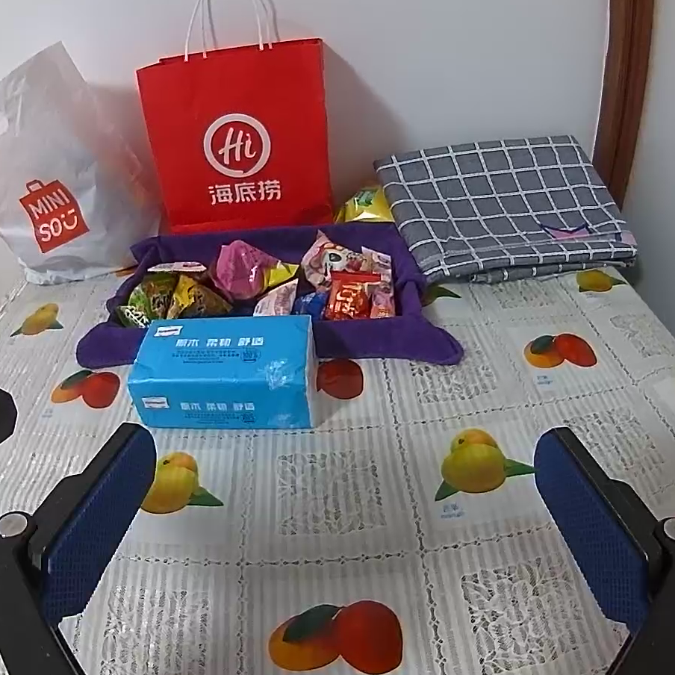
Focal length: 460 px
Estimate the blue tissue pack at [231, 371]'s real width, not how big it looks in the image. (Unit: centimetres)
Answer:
Around 9.7 cm
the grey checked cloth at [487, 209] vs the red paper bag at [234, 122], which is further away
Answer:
The grey checked cloth
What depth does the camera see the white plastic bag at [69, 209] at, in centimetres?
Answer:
Around 52.6 cm
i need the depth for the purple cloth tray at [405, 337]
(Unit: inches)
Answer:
Around 17.1 in
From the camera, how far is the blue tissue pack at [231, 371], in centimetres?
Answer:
Around 35.4 cm
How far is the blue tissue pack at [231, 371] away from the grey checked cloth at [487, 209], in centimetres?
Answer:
Around 41.9 cm
